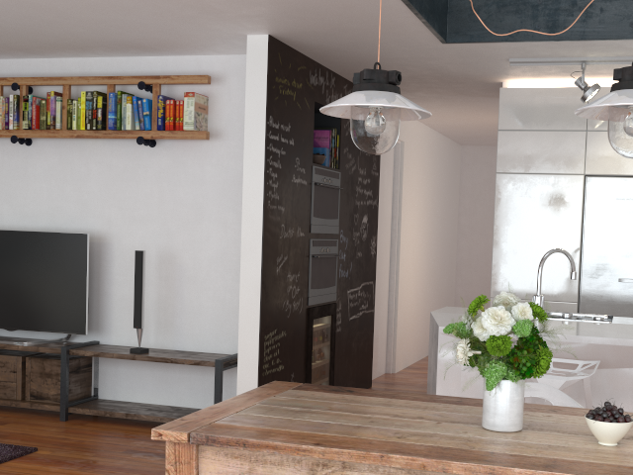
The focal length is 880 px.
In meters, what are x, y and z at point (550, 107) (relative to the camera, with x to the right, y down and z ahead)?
(1.68, -0.93, 6.23)

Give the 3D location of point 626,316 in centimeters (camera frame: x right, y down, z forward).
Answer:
(219, 55, 604)

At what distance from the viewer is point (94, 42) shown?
230 inches

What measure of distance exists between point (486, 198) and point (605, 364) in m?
6.76

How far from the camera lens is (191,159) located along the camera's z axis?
6.13 m

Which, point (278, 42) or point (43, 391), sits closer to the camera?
point (278, 42)

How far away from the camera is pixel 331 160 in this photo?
6541mm

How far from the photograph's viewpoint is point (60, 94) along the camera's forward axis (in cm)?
636

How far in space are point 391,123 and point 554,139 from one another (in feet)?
12.1

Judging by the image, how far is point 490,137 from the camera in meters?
10.0

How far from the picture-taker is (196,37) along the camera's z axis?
5530mm

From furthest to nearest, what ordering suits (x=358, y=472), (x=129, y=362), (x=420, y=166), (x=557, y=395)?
(x=420, y=166) → (x=129, y=362) → (x=557, y=395) → (x=358, y=472)

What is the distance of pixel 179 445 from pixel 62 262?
12.6ft

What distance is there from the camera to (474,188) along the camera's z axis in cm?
1102

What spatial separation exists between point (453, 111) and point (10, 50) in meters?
3.82

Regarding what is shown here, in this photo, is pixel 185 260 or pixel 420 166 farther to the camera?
pixel 420 166

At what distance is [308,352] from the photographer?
6.10 meters

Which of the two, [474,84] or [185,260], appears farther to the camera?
[474,84]

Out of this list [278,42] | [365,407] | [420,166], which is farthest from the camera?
[420,166]

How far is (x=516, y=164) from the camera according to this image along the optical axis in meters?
6.31

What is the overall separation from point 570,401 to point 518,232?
2.72m

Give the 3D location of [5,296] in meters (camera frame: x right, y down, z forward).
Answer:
(-2.20, 0.42, 6.41)

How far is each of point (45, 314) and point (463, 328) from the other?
4.25 metres
